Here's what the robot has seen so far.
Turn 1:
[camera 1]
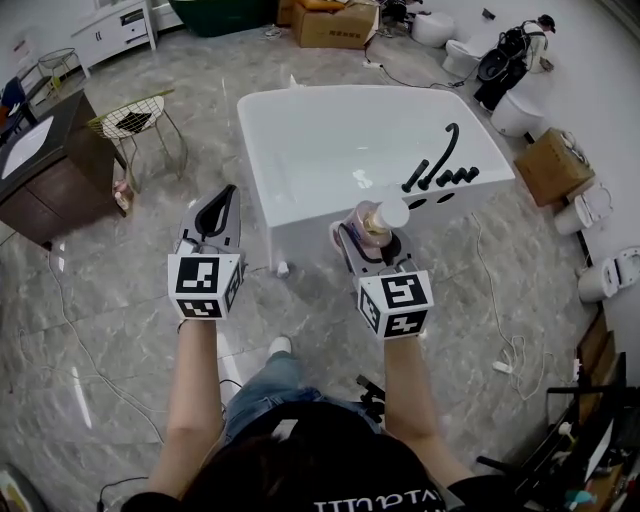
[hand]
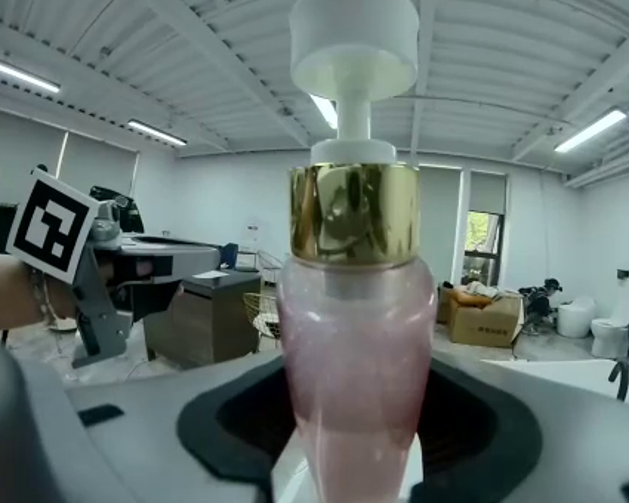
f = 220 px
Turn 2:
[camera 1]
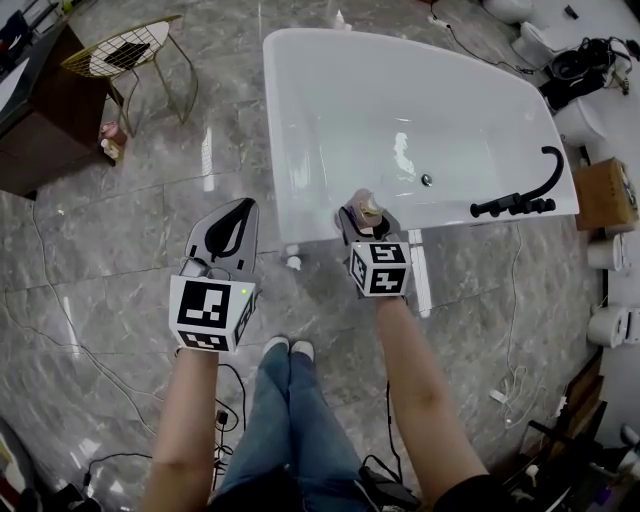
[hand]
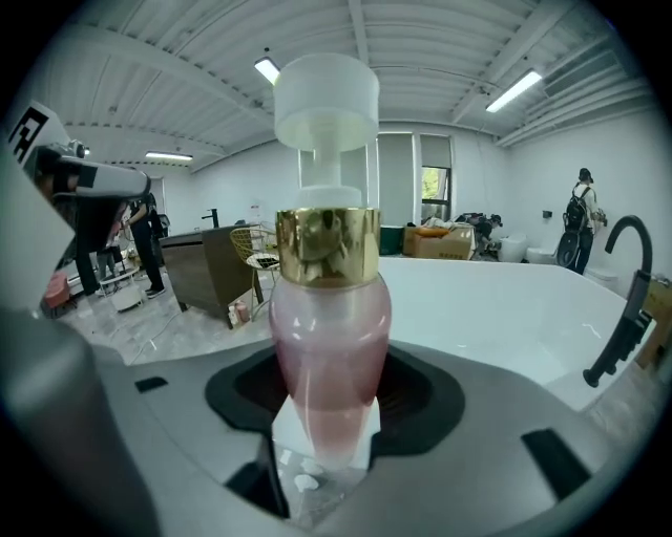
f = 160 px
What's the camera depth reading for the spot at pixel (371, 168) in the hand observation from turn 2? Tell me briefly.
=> I'd say 2.90 m.
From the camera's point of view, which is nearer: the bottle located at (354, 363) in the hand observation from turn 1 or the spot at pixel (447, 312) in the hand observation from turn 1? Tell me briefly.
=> The bottle located at (354, 363) in the hand observation from turn 1, it seems.
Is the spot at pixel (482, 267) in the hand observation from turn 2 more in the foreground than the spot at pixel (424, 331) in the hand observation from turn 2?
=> No
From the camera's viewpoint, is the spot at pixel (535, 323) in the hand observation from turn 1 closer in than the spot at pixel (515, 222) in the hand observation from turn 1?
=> Yes
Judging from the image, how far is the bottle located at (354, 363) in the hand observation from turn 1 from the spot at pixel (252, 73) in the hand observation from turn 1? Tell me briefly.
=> It comes to 2.95 m.
